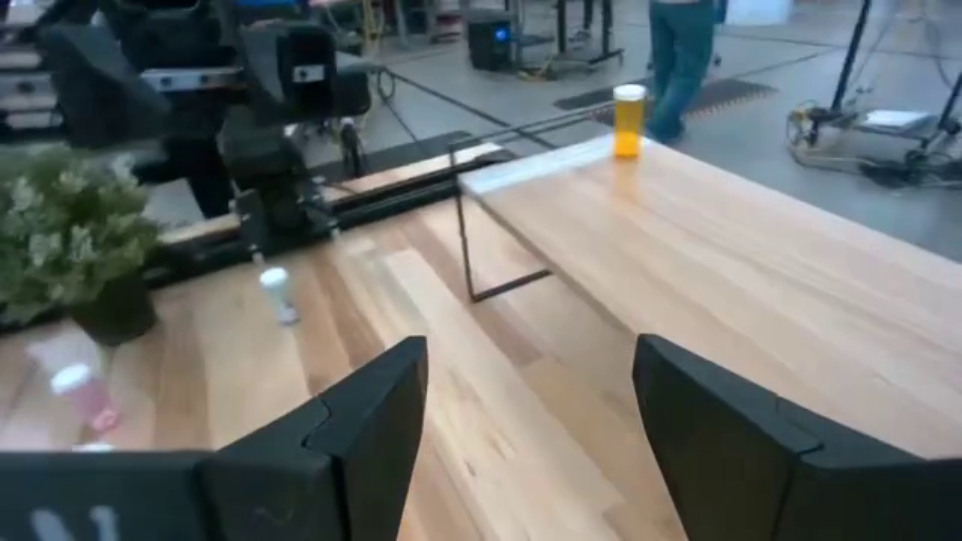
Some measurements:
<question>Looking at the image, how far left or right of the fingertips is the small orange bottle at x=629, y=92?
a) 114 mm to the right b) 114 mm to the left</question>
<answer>a)</answer>
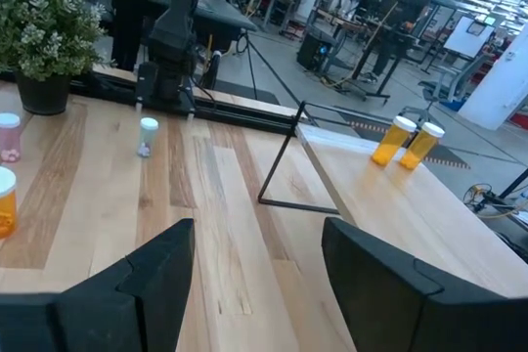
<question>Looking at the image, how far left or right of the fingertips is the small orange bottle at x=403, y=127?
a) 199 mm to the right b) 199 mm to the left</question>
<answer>a)</answer>
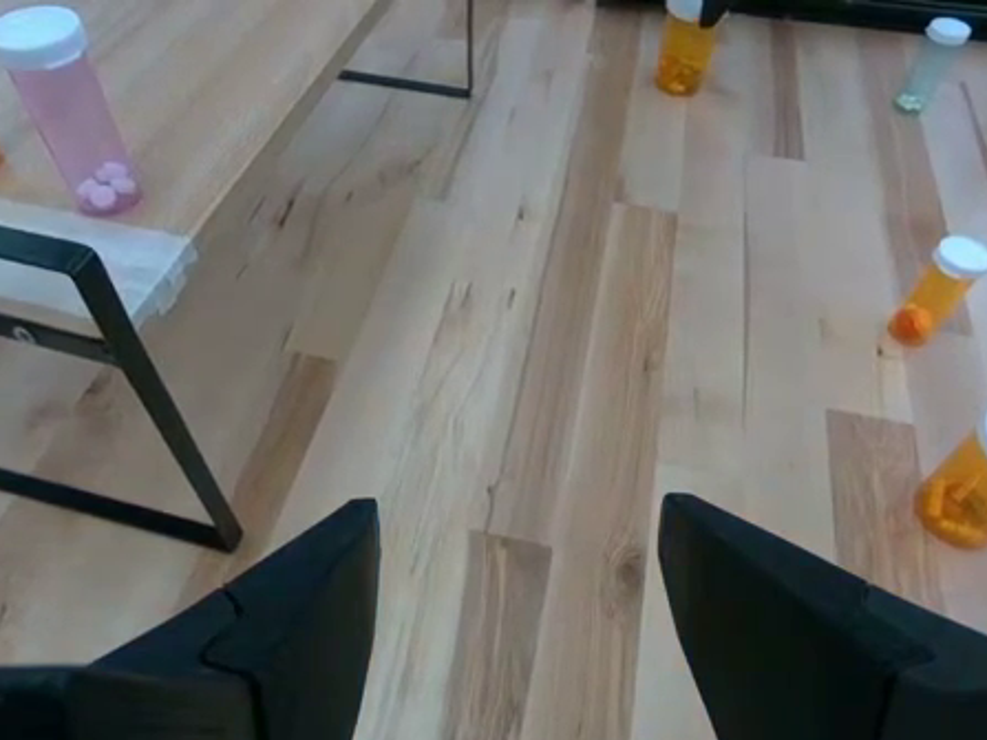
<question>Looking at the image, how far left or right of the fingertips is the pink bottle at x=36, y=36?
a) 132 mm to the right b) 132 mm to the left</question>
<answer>b)</answer>
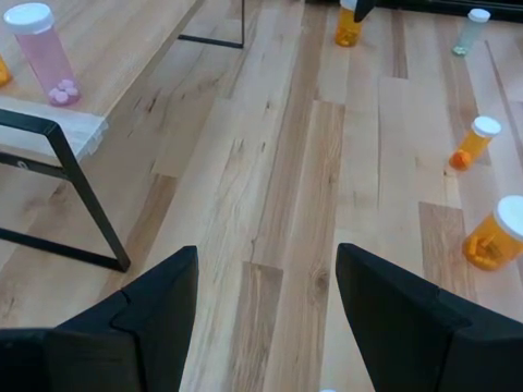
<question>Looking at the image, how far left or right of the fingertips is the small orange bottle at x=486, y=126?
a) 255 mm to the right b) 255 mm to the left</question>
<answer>a)</answer>
